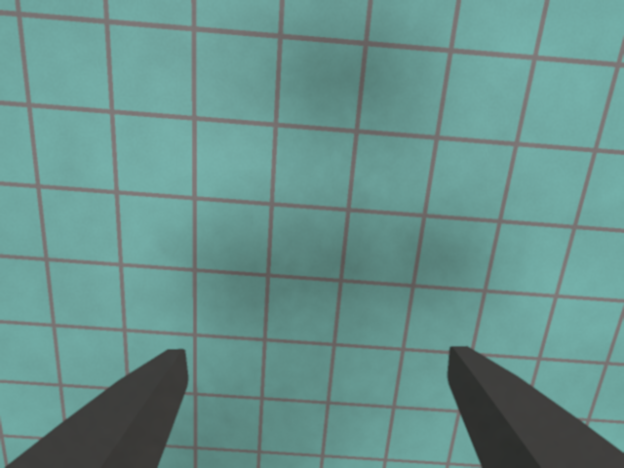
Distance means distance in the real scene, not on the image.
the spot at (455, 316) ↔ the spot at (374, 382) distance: 5.8 cm
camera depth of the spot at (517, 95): 18.9 cm
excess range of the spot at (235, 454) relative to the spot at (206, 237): 3.9 cm
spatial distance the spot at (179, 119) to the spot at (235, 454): 19.1 cm
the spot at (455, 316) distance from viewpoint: 22.1 cm
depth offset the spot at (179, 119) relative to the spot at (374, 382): -4.1 cm
